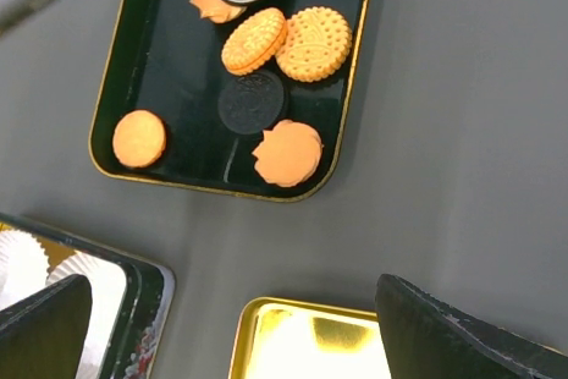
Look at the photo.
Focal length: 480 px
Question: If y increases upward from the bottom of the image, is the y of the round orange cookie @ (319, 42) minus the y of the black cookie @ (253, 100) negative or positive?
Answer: positive

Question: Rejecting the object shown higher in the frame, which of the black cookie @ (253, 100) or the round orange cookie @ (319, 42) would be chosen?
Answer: the black cookie

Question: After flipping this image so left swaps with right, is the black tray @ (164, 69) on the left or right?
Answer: right

